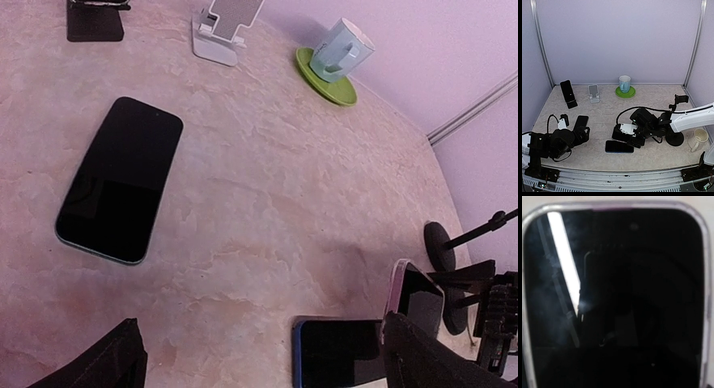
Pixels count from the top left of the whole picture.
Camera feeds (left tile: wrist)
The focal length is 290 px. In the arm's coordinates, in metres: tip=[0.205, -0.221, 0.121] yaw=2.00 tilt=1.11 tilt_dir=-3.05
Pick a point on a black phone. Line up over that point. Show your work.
Black phone: at (120, 182)
Spot straight below the gripper: (170, 340)
Offset right in the image ≈ -0.057 m
Offset up in the image ≈ 0.111 m
Image right, in the arm's axes = (cos(yaw), sin(yaw)) = (cos(2.00), sin(2.00)) = (-0.416, 0.909)
Image up, in the arm's axes = (-sin(yaw), cos(yaw)) = (-0.909, -0.416)
Move = offset right · image right + offset up · image up = -0.057 · (-0.416, 0.909) + 0.111 · (-0.909, -0.416) = (-0.077, -0.098) m
New position = tip + move = (0.205, -0.221) + (-0.077, -0.098) = (0.128, -0.319) m
Length of the move = √((-0.077)² + (-0.098)²) = 0.125 m
Lined up already (within 0.02 m)? 0.125 ≥ 0.02, so no
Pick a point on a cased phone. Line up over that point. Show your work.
Cased phone: at (414, 295)
Spot straight below the gripper: (170, 340)
Offset right in the image ≈ 0.186 m
Offset up in the image ≈ 0.031 m
Image right, in the arm's axes = (cos(yaw), sin(yaw)) = (cos(2.00), sin(2.00)) = (-0.416, 0.909)
Image up, in the arm's axes = (-sin(yaw), cos(yaw)) = (-0.909, -0.416)
Move = offset right · image right + offset up · image up = 0.186 · (-0.416, 0.909) + 0.031 · (-0.909, -0.416) = (-0.106, 0.156) m
New position = tip + move = (0.205, -0.221) + (-0.106, 0.156) = (0.099, -0.065) m
Length of the move = √((-0.106)² + 0.156²) = 0.189 m
Lined up already (within 0.02 m)? 0.189 ≥ 0.02, so no
